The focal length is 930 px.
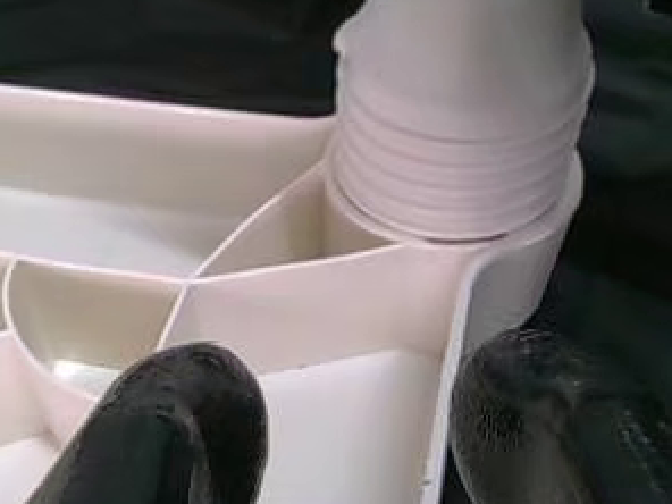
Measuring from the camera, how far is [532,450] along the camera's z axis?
8.2cm

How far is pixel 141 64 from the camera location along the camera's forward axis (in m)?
0.24

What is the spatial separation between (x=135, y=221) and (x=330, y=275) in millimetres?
64

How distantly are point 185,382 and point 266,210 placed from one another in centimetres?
9.6

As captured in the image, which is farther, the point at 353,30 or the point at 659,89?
the point at 659,89

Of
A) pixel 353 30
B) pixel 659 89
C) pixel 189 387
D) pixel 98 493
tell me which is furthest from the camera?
pixel 659 89

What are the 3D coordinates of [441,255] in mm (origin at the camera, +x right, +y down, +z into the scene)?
(19, 1, 174)

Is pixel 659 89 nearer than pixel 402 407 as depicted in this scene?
No

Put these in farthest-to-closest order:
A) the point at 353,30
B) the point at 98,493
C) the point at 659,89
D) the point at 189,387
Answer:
the point at 659,89 → the point at 353,30 → the point at 189,387 → the point at 98,493

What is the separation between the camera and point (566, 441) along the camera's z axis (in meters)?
0.07

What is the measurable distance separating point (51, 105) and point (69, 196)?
1.00 inches

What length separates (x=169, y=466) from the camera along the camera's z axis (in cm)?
7.2

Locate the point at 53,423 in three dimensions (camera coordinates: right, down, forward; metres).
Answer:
(-0.052, 0.032, 0.165)

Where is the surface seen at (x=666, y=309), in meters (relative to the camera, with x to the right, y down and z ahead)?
(0.066, 0.012, 0.189)

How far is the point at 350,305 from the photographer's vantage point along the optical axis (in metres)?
0.18

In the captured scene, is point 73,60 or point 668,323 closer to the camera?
point 668,323

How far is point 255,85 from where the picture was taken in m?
0.24

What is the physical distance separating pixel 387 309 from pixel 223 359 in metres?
0.09

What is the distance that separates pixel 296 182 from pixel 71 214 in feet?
0.20

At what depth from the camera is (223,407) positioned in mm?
89

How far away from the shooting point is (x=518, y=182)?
6.70 inches

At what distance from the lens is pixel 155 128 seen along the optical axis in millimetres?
200
